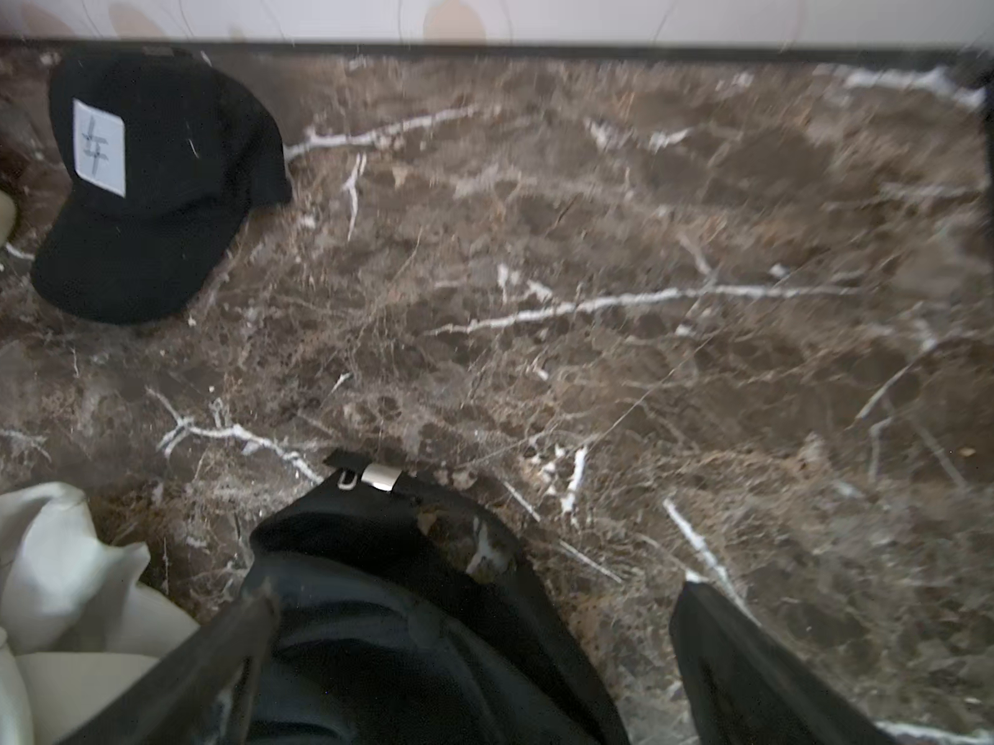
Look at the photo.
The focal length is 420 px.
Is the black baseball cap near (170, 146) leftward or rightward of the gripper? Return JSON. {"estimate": "left"}
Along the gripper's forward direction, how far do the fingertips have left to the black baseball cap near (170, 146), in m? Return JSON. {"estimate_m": 0.267}
